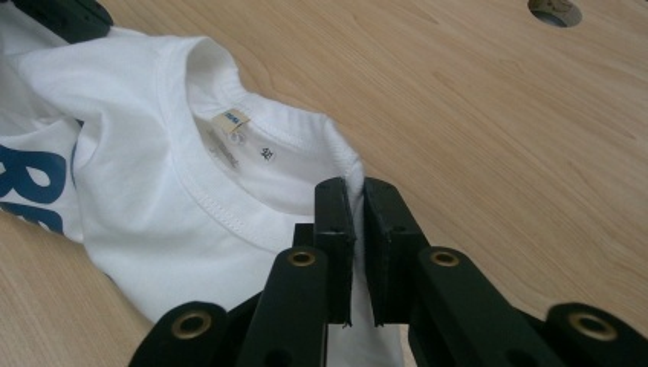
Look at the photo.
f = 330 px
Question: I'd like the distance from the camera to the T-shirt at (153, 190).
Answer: approx. 137 mm

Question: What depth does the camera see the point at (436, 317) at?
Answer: approx. 58 mm

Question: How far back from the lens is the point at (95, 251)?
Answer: approx. 144 mm

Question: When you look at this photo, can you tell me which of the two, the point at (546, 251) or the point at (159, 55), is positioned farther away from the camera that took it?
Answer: the point at (546, 251)

